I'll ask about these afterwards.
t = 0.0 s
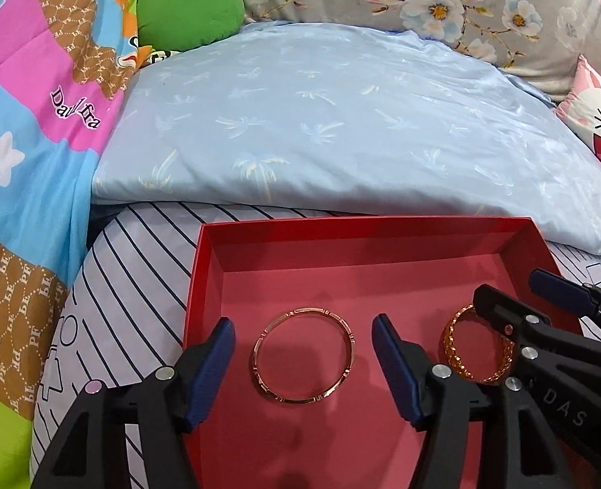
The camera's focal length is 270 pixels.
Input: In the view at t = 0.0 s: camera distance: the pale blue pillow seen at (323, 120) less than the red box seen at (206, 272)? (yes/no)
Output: no
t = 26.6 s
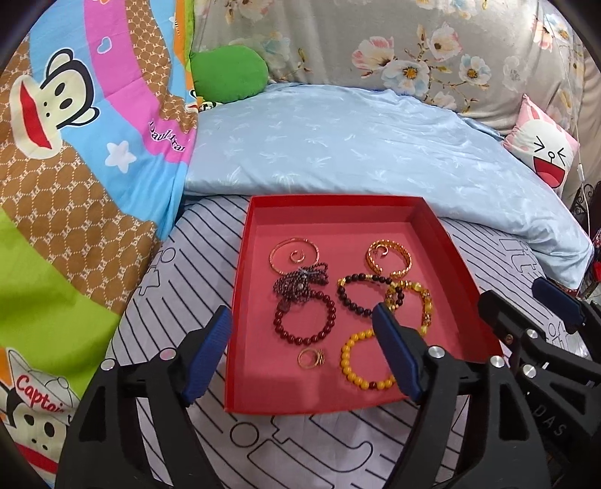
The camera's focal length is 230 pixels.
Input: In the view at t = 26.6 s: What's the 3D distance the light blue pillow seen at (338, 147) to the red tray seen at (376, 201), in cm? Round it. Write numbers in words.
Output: eighteen centimetres
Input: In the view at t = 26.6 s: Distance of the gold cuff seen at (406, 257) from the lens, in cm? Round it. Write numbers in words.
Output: twenty-eight centimetres
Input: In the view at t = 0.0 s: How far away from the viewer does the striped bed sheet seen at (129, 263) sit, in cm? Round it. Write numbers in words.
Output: eighteen centimetres
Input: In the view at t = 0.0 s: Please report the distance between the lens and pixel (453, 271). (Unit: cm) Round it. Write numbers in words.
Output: eighteen centimetres
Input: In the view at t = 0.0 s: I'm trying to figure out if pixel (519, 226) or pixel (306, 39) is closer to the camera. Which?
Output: pixel (519, 226)
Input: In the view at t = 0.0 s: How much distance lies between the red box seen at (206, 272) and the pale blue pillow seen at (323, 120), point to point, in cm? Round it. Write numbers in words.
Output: eighteen centimetres
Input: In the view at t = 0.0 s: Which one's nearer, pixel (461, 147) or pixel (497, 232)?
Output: pixel (497, 232)
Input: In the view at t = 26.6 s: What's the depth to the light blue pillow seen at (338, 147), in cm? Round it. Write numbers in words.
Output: forty-two centimetres
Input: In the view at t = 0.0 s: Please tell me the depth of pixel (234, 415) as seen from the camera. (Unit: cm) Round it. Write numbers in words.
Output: twelve centimetres
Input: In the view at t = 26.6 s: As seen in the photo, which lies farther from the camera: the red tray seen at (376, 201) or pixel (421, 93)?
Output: pixel (421, 93)
